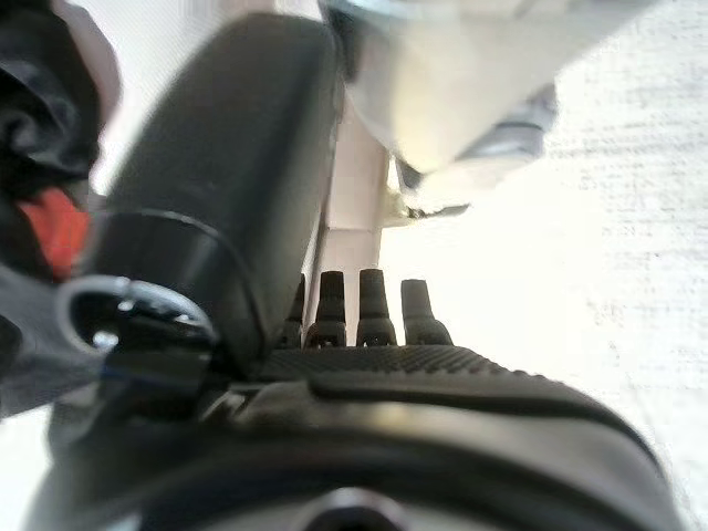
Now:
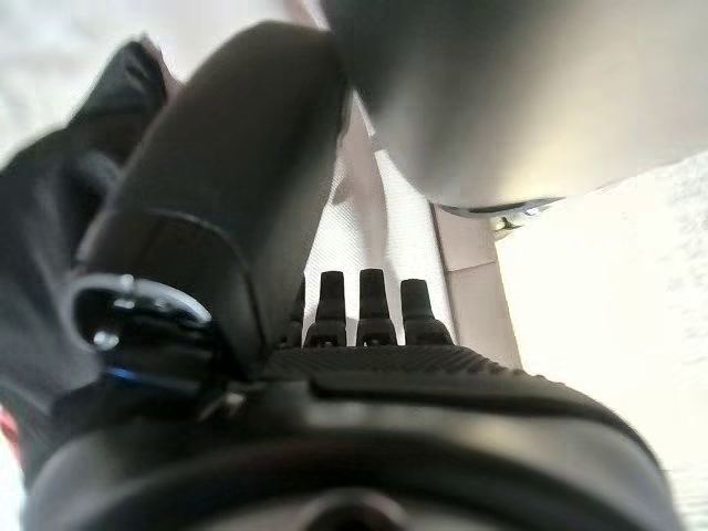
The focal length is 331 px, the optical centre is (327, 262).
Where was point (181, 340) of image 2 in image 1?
on the gripper
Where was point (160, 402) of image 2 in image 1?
on the gripper
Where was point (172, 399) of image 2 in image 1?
on the gripper
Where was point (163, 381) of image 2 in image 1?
on the gripper
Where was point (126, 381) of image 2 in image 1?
on the gripper
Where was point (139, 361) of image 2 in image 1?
on the gripper
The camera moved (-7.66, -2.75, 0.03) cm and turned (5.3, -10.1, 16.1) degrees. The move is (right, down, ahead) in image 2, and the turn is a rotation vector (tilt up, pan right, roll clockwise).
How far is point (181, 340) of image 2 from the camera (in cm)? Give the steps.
Same point in image 1: it moves with the camera, so can't triangulate
Estimated depth ≈ 5.4 cm
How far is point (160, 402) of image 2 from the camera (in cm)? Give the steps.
Same point in image 1: it moves with the camera, so can't triangulate
Estimated depth ≈ 5.0 cm
